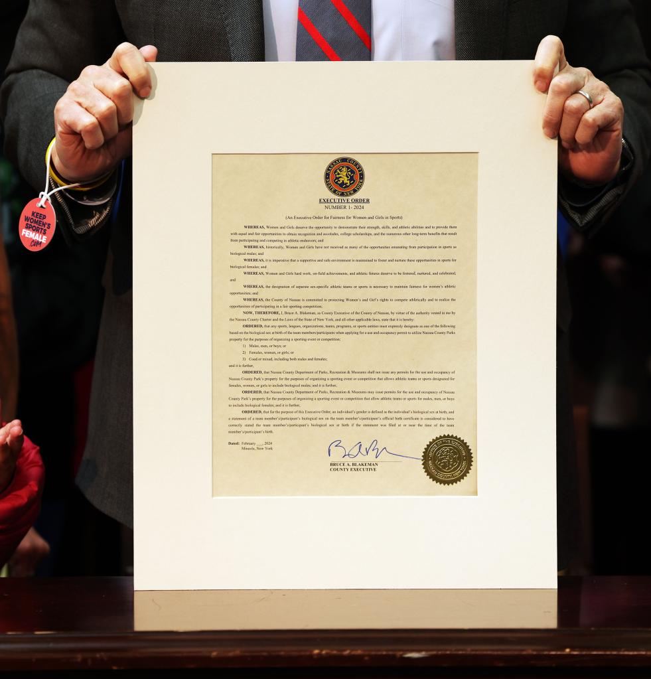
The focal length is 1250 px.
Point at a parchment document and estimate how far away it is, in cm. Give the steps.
Location: (346, 324)
Edge pixels: (346, 155), (346, 495)
Size in pixels = 495 - 155 = 340 px
Physical size: about 28.3 cm
Distance from the camera = focal length * physical size / size in pixels = 1250 * 28.3 / 340 = 104.0 cm
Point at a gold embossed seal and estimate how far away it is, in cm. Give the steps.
Location: (447, 460)
Edge pixels: (424, 469), (470, 450)
Size in pixels = sqrt((470 - 424)^2 + (469 - 450)^2) = 50 px
Physical size: about 4.2 cm
Distance from the camera = focal length * physical size / size in pixels = 1250 * 4.2 / 50 = 105.0 cm
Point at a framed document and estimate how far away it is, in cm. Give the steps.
Location: (346, 326)
Edge pixels: (342, 66), (350, 587)
Size in pixels = sqrt((350 - 342)^2 + (587 - 66)^2) = 521 px
Physical size: about 43.5 cm
Distance from the camera = focal length * physical size / size in pixels = 1250 * 43.5 / 521 = 104.4 cm
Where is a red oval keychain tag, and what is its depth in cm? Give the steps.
Location: (37, 225)
Edge pixels: (32, 250), (40, 199)
Size in pixels = sqrt((40 - 32)^2 + (250 - 199)^2) = 52 px
Physical size: about 4.6 cm
Distance from the camera = focal length * physical size / size in pixels = 1250 * 4.6 / 52 = 110.6 cm
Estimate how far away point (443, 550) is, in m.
1.05
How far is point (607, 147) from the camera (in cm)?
111.5
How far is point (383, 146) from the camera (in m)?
1.04
